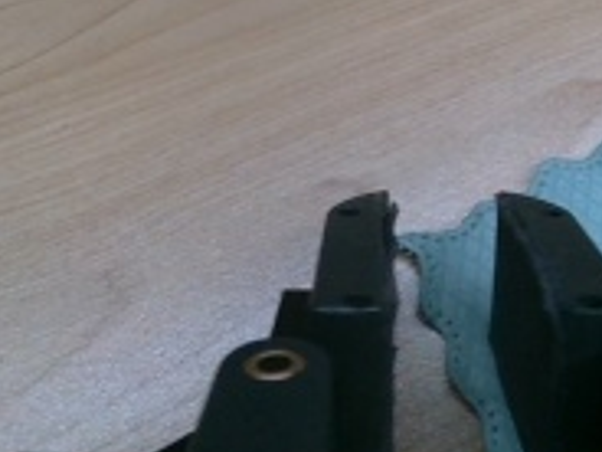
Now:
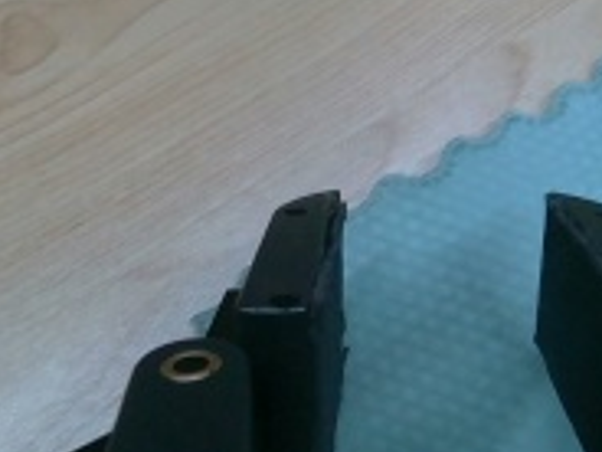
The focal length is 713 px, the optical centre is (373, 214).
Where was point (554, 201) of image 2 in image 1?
on the gripper
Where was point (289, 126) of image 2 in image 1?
out of view
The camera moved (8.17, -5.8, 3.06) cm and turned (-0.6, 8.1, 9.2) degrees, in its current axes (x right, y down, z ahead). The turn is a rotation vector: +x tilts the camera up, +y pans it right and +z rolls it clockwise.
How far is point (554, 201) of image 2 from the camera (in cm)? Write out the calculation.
Match in image 1: it moves with the camera, so can't triangulate
Estimated depth ≈ 9.7 cm
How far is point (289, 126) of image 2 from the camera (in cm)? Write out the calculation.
Match in image 1: out of view, so can't triangulate
Estimated depth ≈ 13.4 cm
